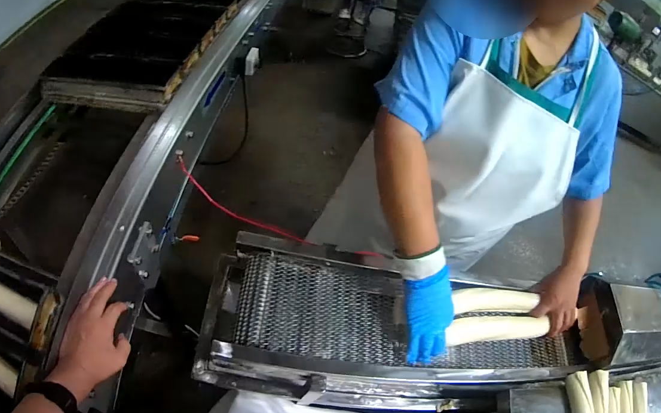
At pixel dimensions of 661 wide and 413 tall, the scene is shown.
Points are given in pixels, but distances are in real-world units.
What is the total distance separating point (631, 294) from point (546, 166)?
0.38 metres

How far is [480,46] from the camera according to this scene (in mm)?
471

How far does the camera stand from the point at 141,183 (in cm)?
61.8

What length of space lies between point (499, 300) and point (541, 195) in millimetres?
226

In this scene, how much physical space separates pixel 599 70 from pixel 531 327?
497 millimetres

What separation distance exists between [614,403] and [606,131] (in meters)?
0.56

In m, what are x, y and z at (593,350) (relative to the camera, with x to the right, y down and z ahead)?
(0.540, 0.309, 0.579)

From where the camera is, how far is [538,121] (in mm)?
503

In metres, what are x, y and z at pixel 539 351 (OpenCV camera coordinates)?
(0.420, 0.301, 0.622)

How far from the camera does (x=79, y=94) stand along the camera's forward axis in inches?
28.47

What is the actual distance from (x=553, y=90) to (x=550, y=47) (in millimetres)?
70

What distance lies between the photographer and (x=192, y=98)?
805mm

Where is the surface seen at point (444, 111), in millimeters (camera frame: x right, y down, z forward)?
(171, -145, 525)

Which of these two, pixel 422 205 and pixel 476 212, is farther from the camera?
pixel 476 212

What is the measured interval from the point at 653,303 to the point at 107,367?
1091mm

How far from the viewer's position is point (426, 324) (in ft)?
1.73

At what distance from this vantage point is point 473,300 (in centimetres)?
66.9

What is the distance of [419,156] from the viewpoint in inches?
20.70

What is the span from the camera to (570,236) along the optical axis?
0.64 metres
